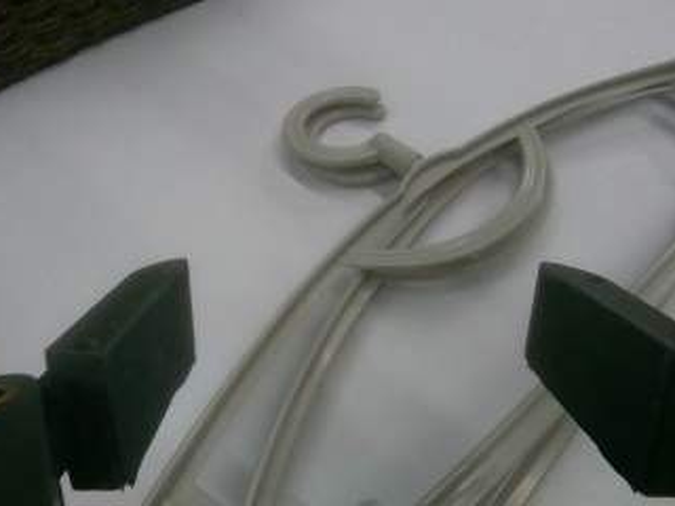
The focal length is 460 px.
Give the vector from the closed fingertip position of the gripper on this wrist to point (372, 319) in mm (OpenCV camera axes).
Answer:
(10, 19, 77)

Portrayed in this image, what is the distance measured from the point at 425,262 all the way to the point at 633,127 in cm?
16.2

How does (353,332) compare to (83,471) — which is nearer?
(83,471)

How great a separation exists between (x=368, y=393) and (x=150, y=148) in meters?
0.176

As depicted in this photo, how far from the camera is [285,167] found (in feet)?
0.785

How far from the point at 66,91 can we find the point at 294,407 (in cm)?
24.5

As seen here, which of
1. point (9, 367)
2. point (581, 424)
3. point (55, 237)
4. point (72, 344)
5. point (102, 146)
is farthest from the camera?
point (102, 146)

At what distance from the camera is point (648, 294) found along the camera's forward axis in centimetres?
18.7

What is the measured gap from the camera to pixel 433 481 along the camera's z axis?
155mm

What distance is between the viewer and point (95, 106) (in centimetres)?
26.7

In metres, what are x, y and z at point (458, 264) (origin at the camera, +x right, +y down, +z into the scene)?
(0.049, 0.005, 0.187)

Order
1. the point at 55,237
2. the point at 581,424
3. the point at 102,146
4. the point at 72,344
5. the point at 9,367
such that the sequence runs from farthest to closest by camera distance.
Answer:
1. the point at 102,146
2. the point at 55,237
3. the point at 9,367
4. the point at 581,424
5. the point at 72,344

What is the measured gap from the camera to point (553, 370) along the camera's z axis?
91mm

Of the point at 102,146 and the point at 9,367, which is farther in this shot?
the point at 102,146

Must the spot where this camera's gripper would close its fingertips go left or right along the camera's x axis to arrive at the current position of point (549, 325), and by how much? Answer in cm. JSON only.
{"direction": "right", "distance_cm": 3.8}

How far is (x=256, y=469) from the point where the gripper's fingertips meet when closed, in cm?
8.1

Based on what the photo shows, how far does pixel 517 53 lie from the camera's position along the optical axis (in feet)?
0.965

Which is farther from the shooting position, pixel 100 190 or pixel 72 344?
pixel 100 190

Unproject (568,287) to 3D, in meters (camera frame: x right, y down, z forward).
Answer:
(0.043, 0.007, 0.087)

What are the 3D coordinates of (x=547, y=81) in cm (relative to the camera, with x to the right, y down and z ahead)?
(12.5, -10.3, 27.8)

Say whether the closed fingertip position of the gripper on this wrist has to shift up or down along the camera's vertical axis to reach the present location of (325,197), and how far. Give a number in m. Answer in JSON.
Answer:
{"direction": "up", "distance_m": 0.036}

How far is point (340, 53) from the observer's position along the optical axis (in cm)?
29.6

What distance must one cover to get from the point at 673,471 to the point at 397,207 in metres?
0.147

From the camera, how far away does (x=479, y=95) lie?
271 mm

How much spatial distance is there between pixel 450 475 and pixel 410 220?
0.105 metres

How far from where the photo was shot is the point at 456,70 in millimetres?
285

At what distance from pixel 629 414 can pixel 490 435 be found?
9.5cm
